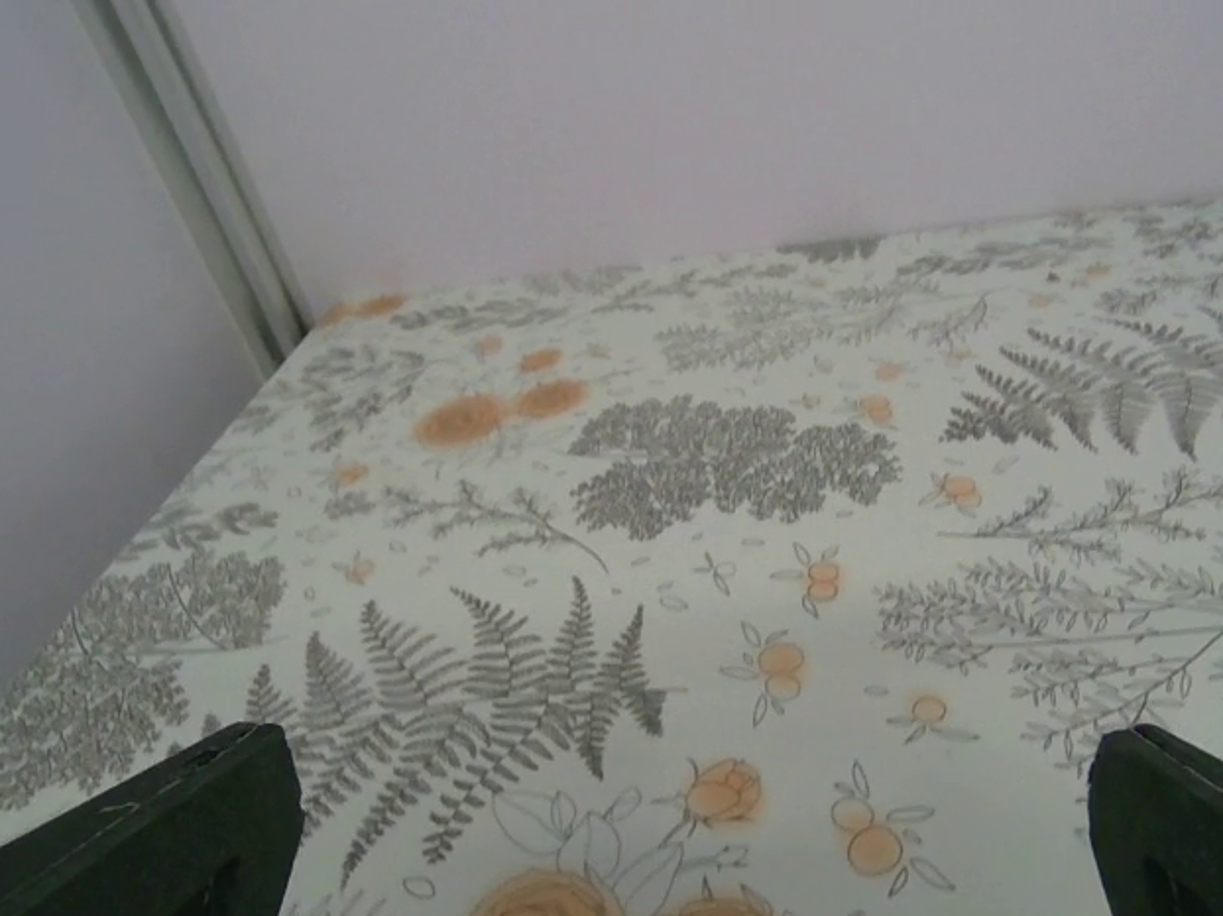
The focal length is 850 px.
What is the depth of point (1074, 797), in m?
0.197
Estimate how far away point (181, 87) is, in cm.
42.7
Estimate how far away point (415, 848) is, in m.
0.212
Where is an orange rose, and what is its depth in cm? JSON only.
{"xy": [543, 909], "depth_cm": 19.5}
